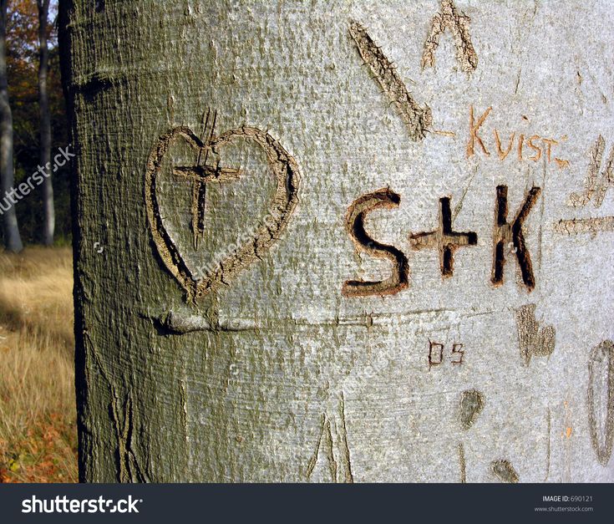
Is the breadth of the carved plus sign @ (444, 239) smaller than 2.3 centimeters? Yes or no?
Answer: No.
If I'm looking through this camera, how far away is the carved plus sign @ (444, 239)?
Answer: 66.8 centimeters.
